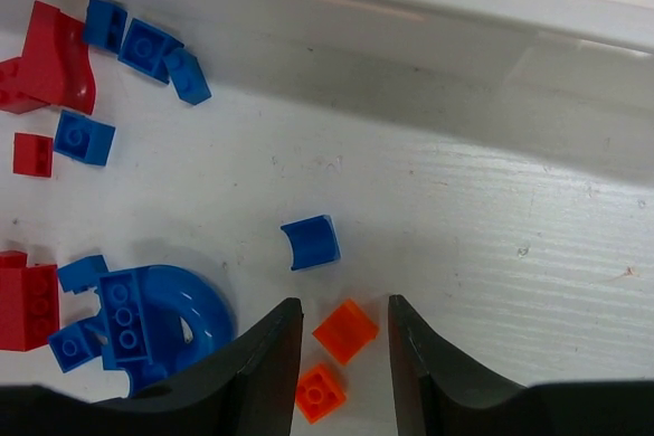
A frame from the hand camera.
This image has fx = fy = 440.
- If a scanner read the photo column by column starting from the left, which would it reach first: the small orange lego at (319, 394) or the blue brick at (83, 139)?
= the blue brick
- Sweeping your gaze from the left side of the picture, which of the blue brick at (83, 139) or the small orange lego at (319, 394) would you notice later?
= the small orange lego
- Suppose the image is mirrored top-to-bottom; is the small orange lego at (319, 394) then positioned higher in it than the blue brick at (83, 139)?
= yes
